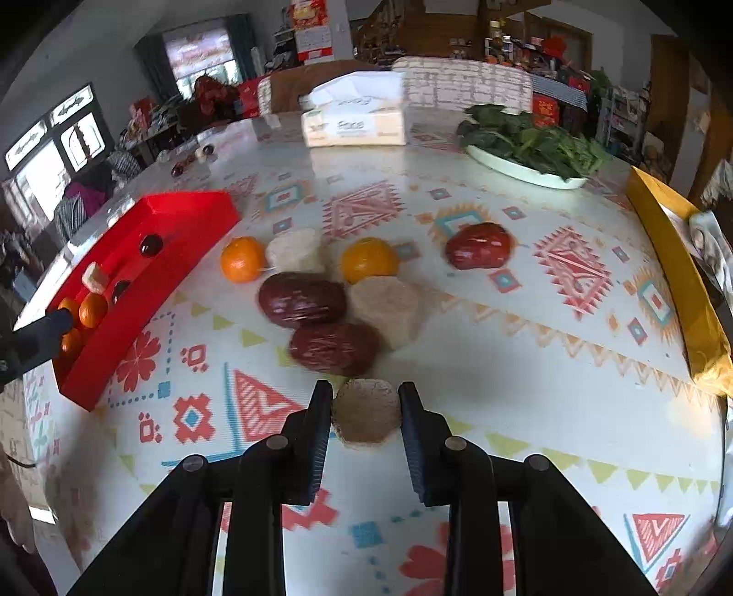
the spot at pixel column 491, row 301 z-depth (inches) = 6.2
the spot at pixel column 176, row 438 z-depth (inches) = 5.0
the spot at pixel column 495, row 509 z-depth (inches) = 1.9
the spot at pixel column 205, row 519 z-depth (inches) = 1.9
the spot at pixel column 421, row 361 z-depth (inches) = 5.6
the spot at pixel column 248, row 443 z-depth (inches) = 4.9
